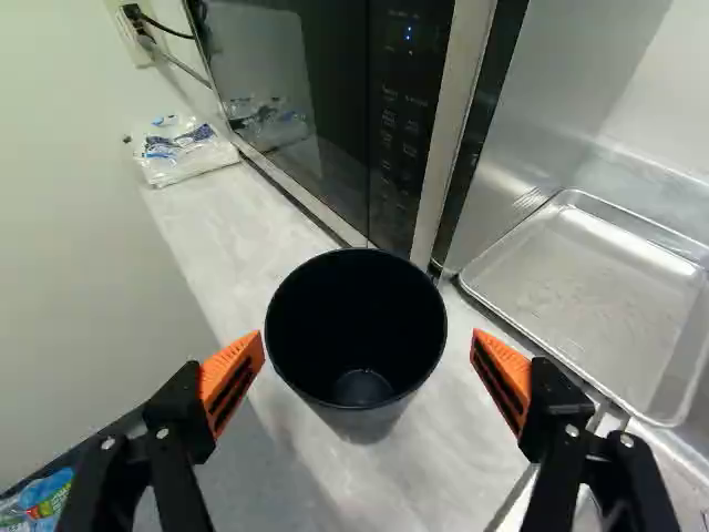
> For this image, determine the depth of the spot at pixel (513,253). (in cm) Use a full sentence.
The spot at pixel (513,253) has a depth from the camera of 37.5 cm.
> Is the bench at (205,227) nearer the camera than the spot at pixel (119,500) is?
nope
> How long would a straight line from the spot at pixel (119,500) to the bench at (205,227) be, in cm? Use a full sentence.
distance from the spot at pixel (119,500) to the bench at (205,227) is roughly 41.3 cm
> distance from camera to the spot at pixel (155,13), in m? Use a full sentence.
The distance from the camera to the spot at pixel (155,13) is 0.443 m.
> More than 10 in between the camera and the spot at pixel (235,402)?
nope
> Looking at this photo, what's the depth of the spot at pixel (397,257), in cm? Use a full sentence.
Relative to the camera, the spot at pixel (397,257) sits at a depth of 15.7 cm.
